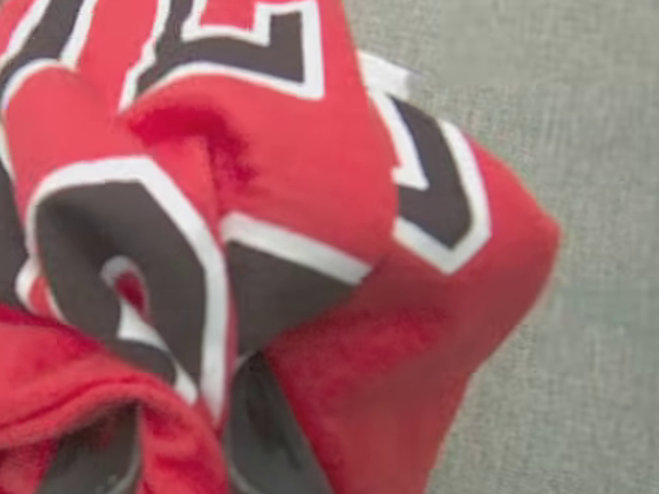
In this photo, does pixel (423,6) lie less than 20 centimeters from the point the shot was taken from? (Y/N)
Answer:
N
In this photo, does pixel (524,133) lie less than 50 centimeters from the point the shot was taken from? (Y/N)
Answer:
Y
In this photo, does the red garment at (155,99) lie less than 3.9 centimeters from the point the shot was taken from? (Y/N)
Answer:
N
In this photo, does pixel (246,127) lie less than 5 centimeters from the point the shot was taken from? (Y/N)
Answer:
N
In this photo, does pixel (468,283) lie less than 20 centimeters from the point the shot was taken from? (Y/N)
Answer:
Y
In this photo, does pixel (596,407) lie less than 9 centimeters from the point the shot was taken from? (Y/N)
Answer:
N
